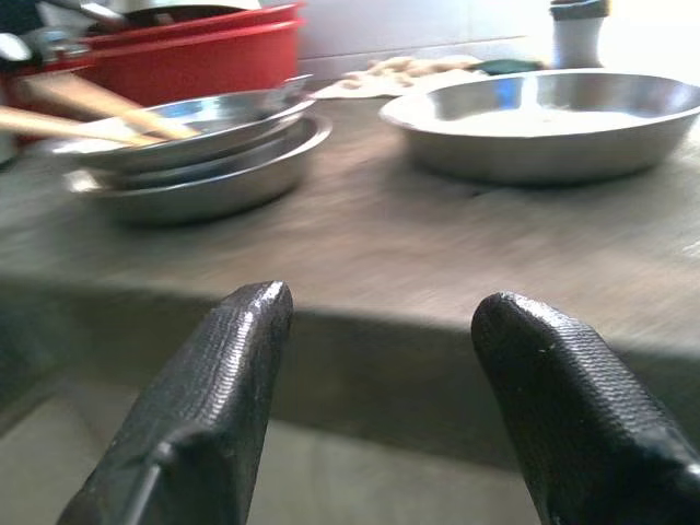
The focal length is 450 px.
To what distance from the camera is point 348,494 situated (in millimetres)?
278

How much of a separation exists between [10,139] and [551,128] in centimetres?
52.5

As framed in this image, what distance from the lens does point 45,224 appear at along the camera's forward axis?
28.9 cm

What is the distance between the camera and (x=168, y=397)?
60mm

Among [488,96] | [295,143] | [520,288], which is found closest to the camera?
[520,288]

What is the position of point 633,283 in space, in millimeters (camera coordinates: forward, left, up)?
(157, -98, -8)

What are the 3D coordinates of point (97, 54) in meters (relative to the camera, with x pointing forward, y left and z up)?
(0.461, 0.270, 0.217)

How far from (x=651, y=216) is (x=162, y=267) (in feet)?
0.743

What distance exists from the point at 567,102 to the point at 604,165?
0.423 ft

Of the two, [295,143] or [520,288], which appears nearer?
[520,288]

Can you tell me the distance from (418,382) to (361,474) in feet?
0.405

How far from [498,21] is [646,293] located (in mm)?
559

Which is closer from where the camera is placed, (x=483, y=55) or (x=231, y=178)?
(x=231, y=178)

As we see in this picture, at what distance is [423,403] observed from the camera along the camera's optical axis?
0.563 ft

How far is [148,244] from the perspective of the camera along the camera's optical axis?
0.780 feet

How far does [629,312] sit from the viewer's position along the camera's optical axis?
0.144 m

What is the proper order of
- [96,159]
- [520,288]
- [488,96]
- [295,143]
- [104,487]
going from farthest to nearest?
[488,96]
[295,143]
[96,159]
[520,288]
[104,487]

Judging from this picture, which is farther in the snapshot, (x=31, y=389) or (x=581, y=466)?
(x=31, y=389)

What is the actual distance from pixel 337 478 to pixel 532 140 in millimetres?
220

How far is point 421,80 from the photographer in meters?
0.554

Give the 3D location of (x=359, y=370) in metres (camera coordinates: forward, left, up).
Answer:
(0.174, -0.001, -0.042)

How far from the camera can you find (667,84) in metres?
0.265

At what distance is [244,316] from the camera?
0.253ft
